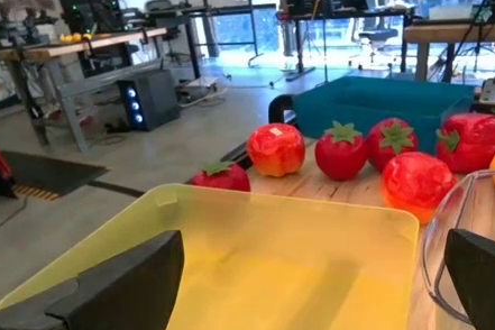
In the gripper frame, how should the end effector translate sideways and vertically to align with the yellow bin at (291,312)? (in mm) 2 to the left; 142 down
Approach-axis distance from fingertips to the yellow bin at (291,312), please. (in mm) 145
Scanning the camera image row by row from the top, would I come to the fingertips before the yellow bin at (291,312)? Yes.
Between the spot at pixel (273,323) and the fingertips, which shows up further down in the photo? The spot at pixel (273,323).
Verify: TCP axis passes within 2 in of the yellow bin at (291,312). No.
